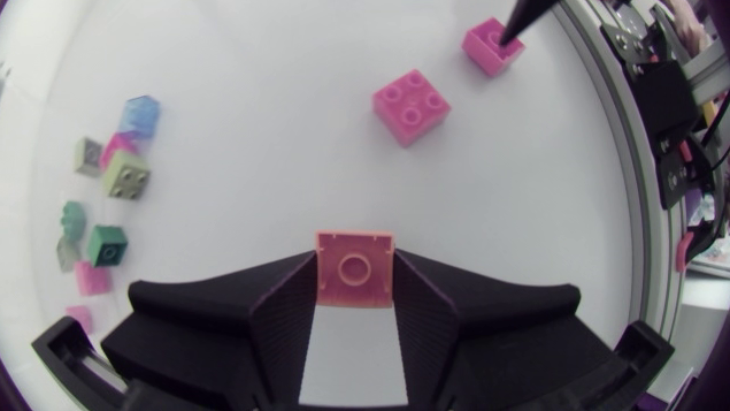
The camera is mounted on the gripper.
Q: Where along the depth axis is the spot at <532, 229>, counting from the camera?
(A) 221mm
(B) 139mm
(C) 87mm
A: (B) 139mm
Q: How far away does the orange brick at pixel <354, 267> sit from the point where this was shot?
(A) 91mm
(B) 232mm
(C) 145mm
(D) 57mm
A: (A) 91mm
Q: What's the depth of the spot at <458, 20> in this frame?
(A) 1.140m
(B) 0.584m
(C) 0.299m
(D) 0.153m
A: (D) 0.153m
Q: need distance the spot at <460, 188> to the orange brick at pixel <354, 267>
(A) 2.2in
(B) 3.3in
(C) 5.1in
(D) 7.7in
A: (B) 3.3in
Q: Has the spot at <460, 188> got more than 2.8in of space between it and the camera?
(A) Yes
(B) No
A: (A) Yes
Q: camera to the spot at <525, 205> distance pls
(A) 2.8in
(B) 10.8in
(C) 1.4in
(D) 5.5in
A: (D) 5.5in
